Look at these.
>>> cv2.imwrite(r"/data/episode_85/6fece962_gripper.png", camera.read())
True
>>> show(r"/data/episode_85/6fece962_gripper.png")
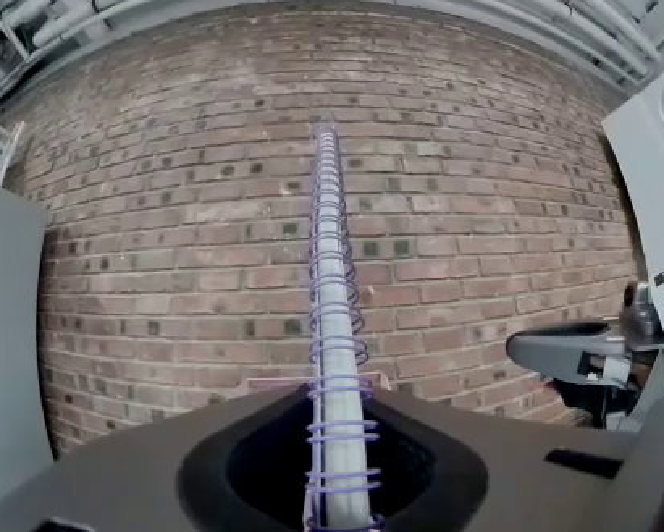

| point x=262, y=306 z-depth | 55.8 cm |
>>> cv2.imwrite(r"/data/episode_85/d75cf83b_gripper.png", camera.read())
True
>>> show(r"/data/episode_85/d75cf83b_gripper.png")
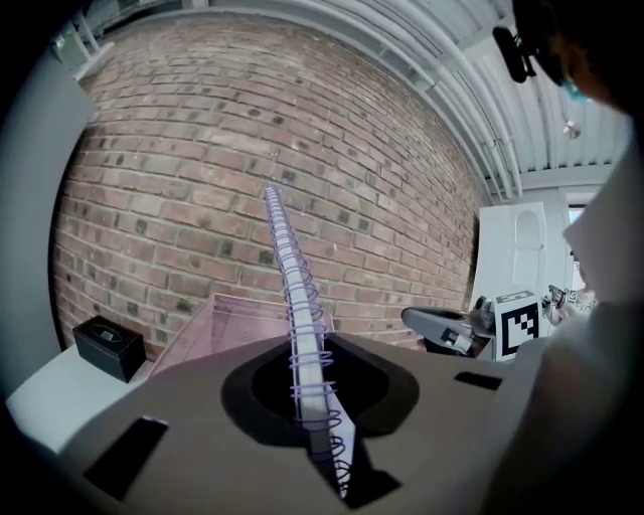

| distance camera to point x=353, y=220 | 48.2 cm |
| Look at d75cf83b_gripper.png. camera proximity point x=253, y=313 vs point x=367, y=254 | point x=253, y=313 |
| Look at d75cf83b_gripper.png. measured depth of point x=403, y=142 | 56.5 cm |
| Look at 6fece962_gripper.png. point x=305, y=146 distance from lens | 63.1 cm |
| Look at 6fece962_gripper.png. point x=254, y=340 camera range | 54.4 cm |
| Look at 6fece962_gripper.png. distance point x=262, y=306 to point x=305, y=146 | 44.2 cm |
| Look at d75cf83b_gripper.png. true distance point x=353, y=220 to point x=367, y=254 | 12.8 cm |
